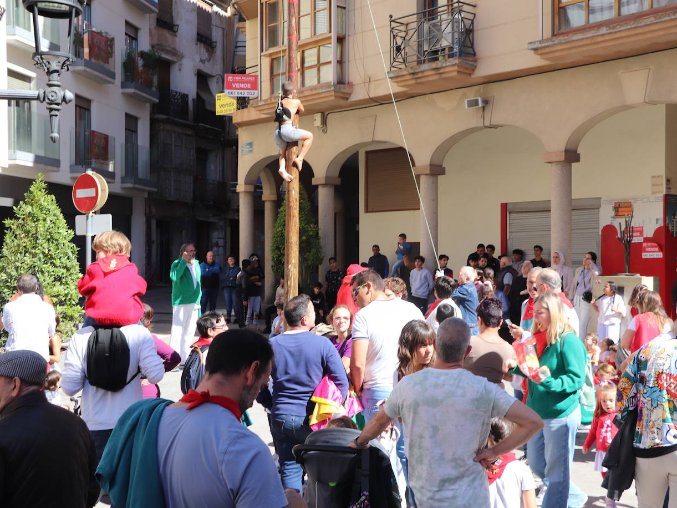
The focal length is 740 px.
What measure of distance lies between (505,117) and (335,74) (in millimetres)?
4360

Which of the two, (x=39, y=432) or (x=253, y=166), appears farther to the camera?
(x=253, y=166)

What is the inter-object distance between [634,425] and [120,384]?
3222 mm

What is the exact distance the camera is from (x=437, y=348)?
3679 mm

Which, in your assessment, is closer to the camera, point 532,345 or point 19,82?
point 532,345

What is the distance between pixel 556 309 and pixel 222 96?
17.5 metres

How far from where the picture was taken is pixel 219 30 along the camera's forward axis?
34330 mm

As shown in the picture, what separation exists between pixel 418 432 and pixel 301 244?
14.8 m

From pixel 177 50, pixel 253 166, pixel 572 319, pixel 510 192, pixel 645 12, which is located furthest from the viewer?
pixel 177 50

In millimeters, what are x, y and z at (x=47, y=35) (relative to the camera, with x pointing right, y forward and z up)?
(-8612, 22107, 6486)

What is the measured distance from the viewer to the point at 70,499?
10.9ft

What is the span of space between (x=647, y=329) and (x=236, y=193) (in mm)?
29363

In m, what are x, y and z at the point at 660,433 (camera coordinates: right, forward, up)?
(1.80, 4.12, -1.01)

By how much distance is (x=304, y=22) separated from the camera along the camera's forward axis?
17.9 metres

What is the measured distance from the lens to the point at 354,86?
55.9ft

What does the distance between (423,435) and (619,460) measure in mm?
1416

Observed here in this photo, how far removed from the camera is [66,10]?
6.23 meters

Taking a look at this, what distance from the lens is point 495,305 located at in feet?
17.3

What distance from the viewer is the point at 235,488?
236 cm

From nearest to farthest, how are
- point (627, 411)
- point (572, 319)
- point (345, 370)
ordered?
point (627, 411) < point (345, 370) < point (572, 319)

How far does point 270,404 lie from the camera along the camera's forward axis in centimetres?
539

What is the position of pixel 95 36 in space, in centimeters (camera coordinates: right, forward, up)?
(-806, 2466, 721)

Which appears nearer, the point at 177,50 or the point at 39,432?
the point at 39,432
